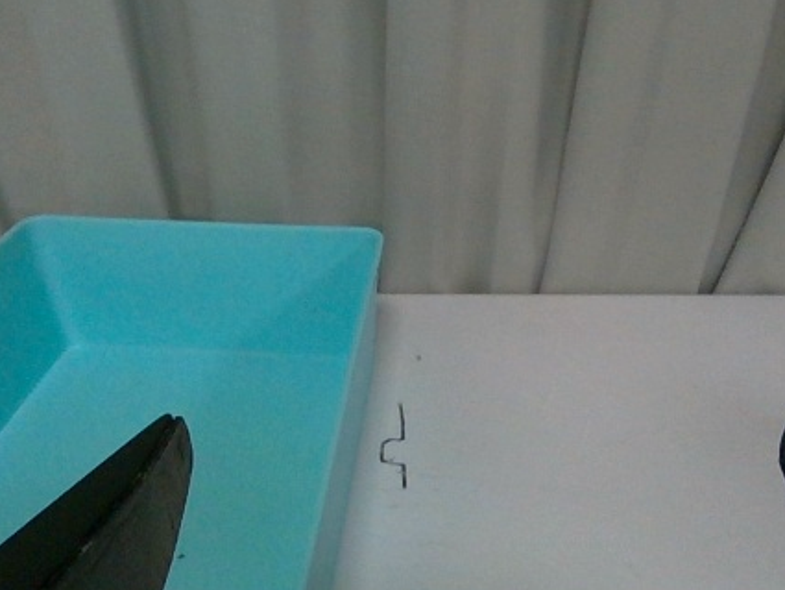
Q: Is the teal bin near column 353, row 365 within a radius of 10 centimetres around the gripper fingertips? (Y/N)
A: N.
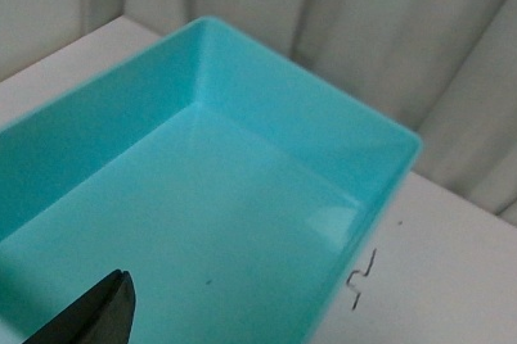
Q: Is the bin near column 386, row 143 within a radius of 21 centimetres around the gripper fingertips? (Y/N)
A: N.
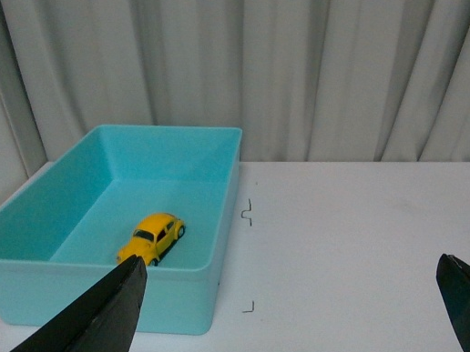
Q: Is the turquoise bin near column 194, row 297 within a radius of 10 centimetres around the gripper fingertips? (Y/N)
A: N.
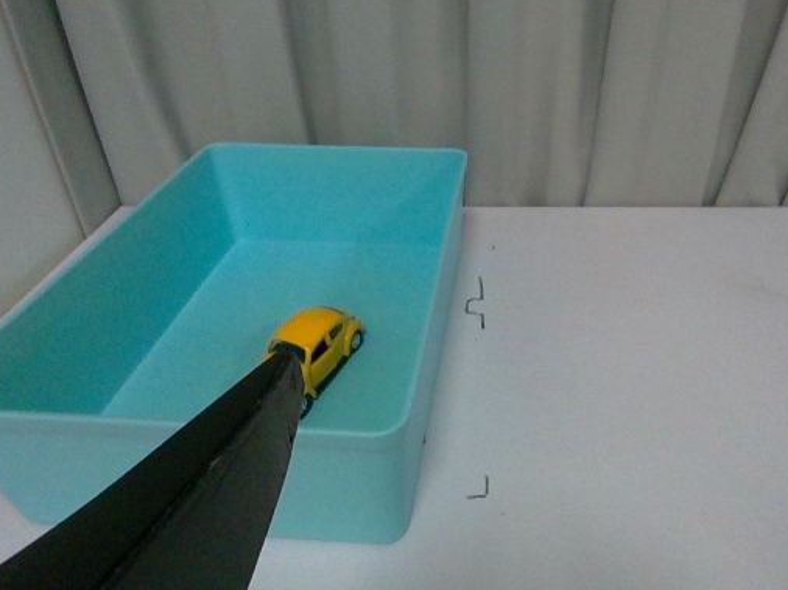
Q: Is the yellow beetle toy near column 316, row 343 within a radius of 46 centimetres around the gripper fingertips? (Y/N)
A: Y.
